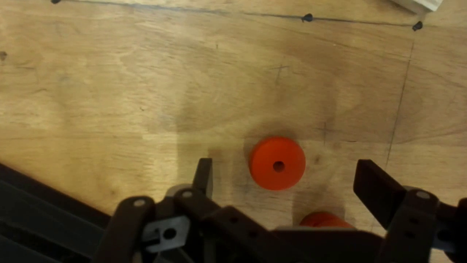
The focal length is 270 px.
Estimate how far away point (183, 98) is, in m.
0.166
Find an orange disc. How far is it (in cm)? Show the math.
Pixel: (278, 162)
Edge pixels: (249, 163), (305, 163)
Apparent span = 305 - 249 = 56 px
Real span ~ 3.6 cm
Distance from the camera = focal length * real span / apparent span = 270 * 3.6 / 56 = 17.4 cm
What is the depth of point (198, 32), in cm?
15.6
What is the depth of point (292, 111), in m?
0.171
